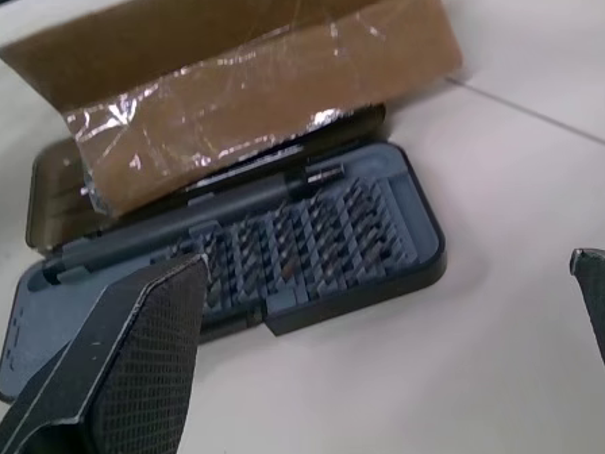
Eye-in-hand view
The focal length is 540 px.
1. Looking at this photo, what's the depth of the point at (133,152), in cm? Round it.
29
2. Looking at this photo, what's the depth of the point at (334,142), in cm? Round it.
29
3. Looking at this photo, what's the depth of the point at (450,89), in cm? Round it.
29
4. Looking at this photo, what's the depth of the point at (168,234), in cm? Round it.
27
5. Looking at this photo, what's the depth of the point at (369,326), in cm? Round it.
21
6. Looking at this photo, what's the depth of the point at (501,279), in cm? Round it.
21
